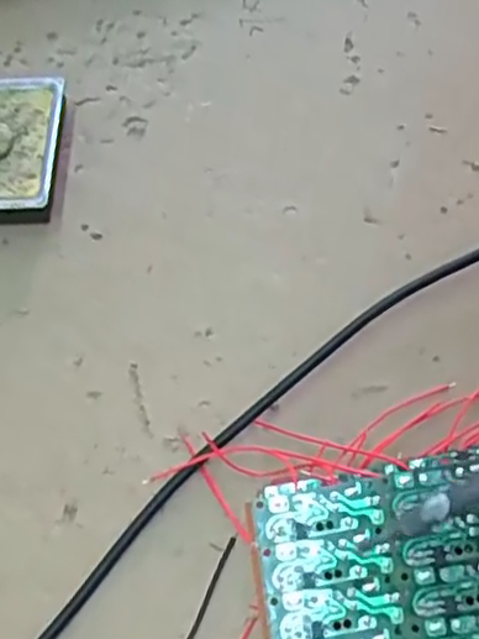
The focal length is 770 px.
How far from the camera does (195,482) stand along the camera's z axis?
0.315m

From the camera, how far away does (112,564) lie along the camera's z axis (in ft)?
1.021

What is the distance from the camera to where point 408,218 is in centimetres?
34.1

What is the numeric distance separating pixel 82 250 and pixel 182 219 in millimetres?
48

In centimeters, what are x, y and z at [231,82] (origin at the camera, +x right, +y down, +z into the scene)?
(-0.4, -11.9, 38.2)

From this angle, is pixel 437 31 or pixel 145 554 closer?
pixel 145 554

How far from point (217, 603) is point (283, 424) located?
7.2 centimetres

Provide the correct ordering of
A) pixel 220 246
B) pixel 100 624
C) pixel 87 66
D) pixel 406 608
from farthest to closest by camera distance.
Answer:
1. pixel 87 66
2. pixel 220 246
3. pixel 100 624
4. pixel 406 608

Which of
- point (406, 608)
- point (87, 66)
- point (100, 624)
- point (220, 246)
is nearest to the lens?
point (406, 608)

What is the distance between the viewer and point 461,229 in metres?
0.337

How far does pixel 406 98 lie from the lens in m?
0.359

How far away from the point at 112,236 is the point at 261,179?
2.90 inches

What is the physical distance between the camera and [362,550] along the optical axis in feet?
0.868

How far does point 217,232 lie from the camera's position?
351 millimetres

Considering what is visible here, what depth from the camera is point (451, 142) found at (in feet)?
1.148

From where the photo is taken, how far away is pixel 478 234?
332 mm

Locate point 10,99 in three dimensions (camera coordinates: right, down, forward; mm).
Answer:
(-109, -105, 373)

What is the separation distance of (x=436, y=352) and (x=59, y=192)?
0.191 m

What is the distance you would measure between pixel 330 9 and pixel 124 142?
0.127 metres

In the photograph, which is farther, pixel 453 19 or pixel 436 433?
pixel 453 19

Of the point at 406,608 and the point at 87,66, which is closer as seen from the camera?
the point at 406,608

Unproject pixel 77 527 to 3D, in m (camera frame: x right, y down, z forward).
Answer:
(-0.064, 0.082, 0.317)
